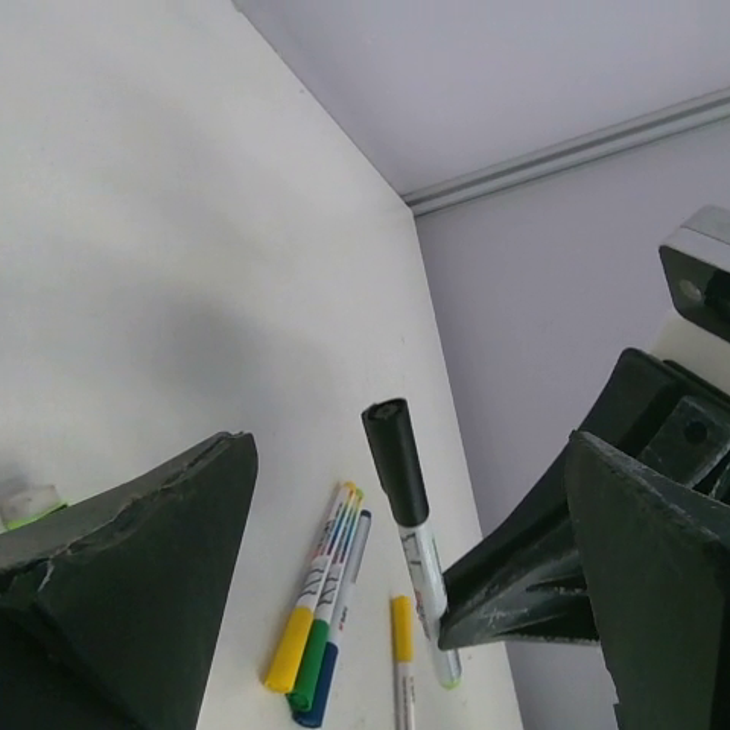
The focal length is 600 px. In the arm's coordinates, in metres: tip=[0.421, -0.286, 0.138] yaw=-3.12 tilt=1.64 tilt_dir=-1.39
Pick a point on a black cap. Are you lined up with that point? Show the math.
Black cap: at (390, 432)
Spot straight below the gripper: (393, 446)
Error right in the image ≈ -0.002 m
Error up in the image ≈ 0.003 m
Image right, in the arm's axes = (cos(yaw), sin(yaw)) = (cos(-3.12), sin(-3.12)) = (-1.000, -0.022)
Image up, in the arm's axes = (-sin(yaw), cos(yaw)) = (0.022, -1.000)
Move = error right × image right + error up × image up = -0.002 × (-1.000, -0.022) + 0.003 × (0.022, -1.000) = (0.002, -0.003) m
New position = tip + move = (0.421, -0.286) + (0.002, -0.003) = (0.423, -0.289) m
Length of the move = √(0.002² + (-0.003)²) = 0.004 m
Lined up (within 0.02 m)? 0.004 < 0.02, so yes
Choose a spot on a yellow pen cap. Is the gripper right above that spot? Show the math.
Yellow pen cap: at (399, 604)
Spot straight below the gripper: (393, 446)
Error right in the image ≈ 0.254 m
Error up in the image ≈ 0.108 m (measured parallel to the ground, though from here the point appears below the landing spot)
Image right, in the arm's axes = (cos(yaw), sin(yaw)) = (cos(-3.12), sin(-3.12)) = (-1.000, -0.022)
Image up, in the arm's axes = (-sin(yaw), cos(yaw)) = (0.022, -1.000)
Move = error right × image right + error up × image up = 0.254 × (-1.000, -0.022) + 0.108 × (0.022, -1.000) = (-0.252, -0.114) m
New position = tip + move = (0.421, -0.286) + (-0.252, -0.114) = (0.169, -0.400) m
Length of the move = √((-0.252)² + (-0.114)²) = 0.277 m
Lined up (within 0.02 m)? 0.277 ≥ 0.02, so no
